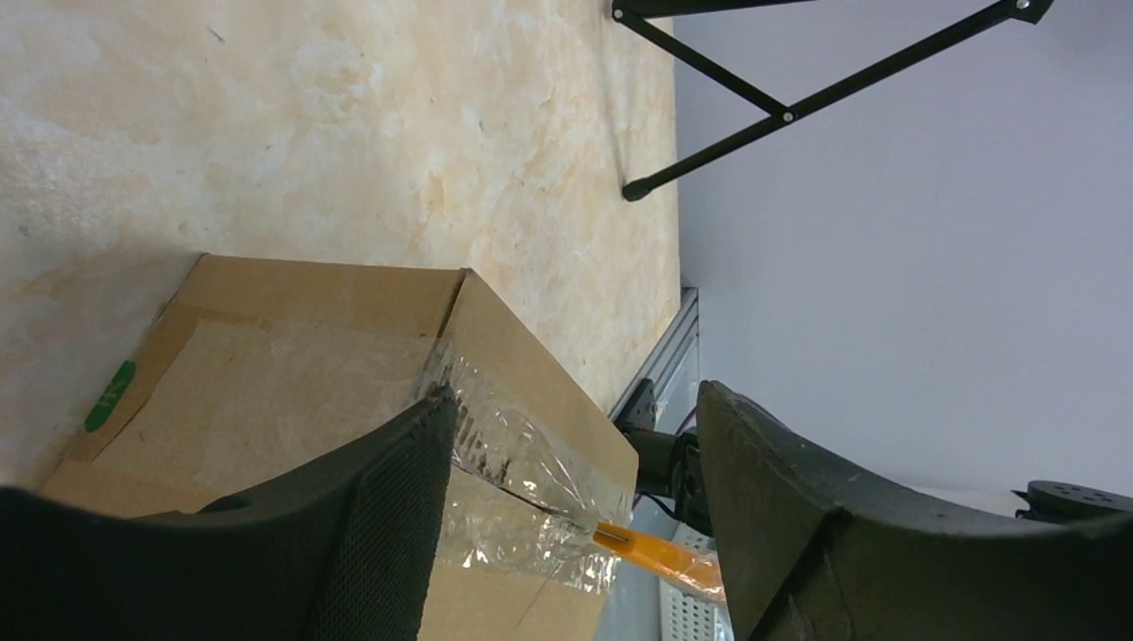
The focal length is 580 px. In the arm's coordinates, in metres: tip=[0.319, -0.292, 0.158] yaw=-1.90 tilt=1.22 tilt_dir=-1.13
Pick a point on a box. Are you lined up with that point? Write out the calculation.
Box: pixel (293, 350)
Spot straight below the gripper: (476, 380)
Offset right in the image: about -0.022 m
Offset up in the image: about 0.007 m
Image right, in the arm's axes = (cos(yaw), sin(yaw)) = (cos(-1.90), sin(-1.90)) = (-0.323, -0.946)
Image up, in the arm's axes = (-sin(yaw), cos(yaw)) = (0.946, -0.323)
Move = offset right * image right + offset up * image up = -0.022 * (-0.323, -0.946) + 0.007 * (0.946, -0.323) = (0.014, 0.019) m
New position = tip + move = (0.319, -0.292) + (0.014, 0.019) = (0.333, -0.273) m
Distance to move = sqrt(0.014^2 + 0.019^2) = 0.024 m
Lined up (within 0.02 m)? 0.024 >= 0.02, so no
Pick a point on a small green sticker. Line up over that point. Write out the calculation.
Small green sticker: pixel (115, 387)
Spot straight below the gripper: (476, 380)
Offset right in the image: about -0.039 m
Offset up in the image: about -0.008 m
Image right, in the arm's axes = (cos(yaw), sin(yaw)) = (cos(-1.90), sin(-1.90)) = (-0.323, -0.946)
Image up, in the arm's axes = (-sin(yaw), cos(yaw)) = (0.946, -0.323)
Move = offset right * image right + offset up * image up = -0.039 * (-0.323, -0.946) + (-0.008) * (0.946, -0.323) = (0.005, 0.039) m
New position = tip + move = (0.319, -0.292) + (0.005, 0.039) = (0.324, -0.253) m
Distance to move = sqrt(0.005^2 + 0.039^2) = 0.039 m
Lined up before moving (within 0.02 m)? 0.039 >= 0.02, so no
